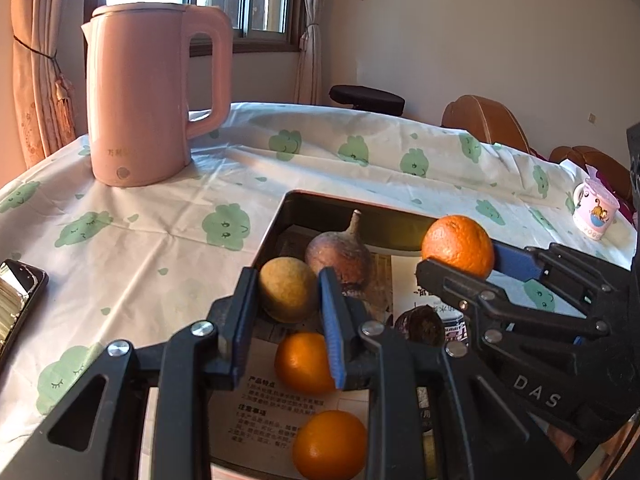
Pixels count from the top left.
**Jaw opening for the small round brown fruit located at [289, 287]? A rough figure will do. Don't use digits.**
one inch

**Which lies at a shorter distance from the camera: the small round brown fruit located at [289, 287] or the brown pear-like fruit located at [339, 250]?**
the small round brown fruit

